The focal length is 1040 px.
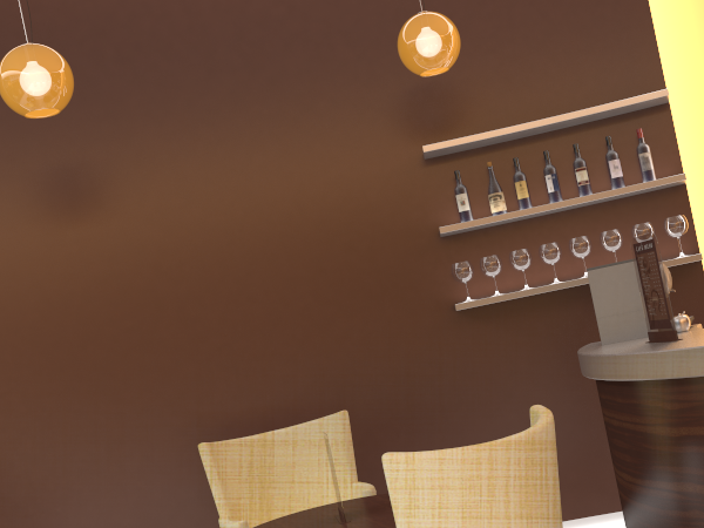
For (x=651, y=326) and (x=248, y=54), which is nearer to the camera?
(x=651, y=326)

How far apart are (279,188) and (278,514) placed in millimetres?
1865

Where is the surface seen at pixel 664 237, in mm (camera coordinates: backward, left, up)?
(-5622, -1698, 143)

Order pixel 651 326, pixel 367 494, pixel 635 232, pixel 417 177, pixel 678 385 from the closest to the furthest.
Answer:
pixel 678 385
pixel 651 326
pixel 367 494
pixel 635 232
pixel 417 177

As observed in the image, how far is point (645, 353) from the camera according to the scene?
3595 millimetres

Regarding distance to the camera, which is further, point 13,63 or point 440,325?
point 440,325

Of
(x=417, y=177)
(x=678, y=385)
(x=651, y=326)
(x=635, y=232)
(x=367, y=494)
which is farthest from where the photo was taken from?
(x=417, y=177)

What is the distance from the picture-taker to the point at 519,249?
5.79 meters

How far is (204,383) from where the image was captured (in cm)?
572

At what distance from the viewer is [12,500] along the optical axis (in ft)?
17.8

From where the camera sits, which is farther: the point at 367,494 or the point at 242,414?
the point at 242,414

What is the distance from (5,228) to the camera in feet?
18.4

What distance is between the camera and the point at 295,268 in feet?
19.1

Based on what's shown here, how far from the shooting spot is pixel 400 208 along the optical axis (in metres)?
5.86

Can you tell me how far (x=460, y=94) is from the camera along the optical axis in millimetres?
5867

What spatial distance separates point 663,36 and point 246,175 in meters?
2.69

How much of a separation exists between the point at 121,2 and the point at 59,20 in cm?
35

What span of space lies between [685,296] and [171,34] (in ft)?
10.4

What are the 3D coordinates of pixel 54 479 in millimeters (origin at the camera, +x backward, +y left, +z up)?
(-5506, 1577, -1143)

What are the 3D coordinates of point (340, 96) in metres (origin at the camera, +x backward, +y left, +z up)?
(-5.91, 0.06, 0.93)

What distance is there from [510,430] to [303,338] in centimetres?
127

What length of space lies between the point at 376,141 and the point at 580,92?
115 cm

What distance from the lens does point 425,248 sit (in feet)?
19.2
